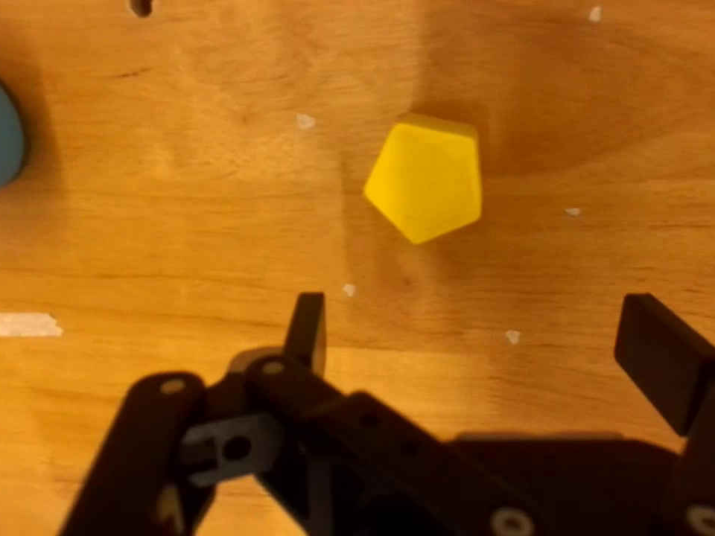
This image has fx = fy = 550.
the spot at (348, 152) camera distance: 21 centimetres.
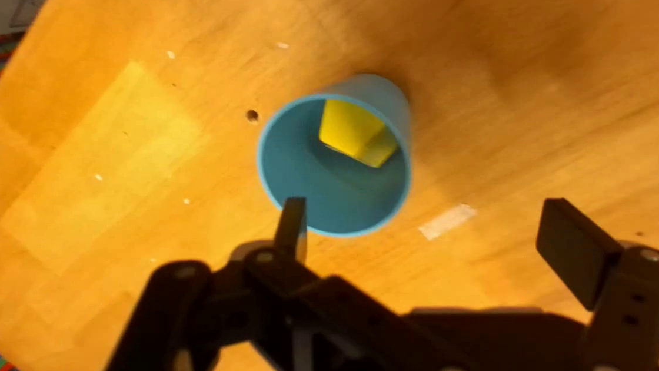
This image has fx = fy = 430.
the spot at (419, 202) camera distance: 29 centimetres.
